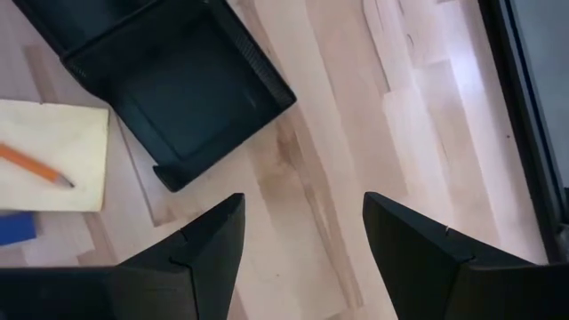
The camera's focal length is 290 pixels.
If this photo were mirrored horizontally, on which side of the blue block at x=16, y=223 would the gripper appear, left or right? Left.
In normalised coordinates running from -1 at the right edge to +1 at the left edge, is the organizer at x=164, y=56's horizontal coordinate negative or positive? Positive.
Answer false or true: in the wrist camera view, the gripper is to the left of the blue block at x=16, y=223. False.
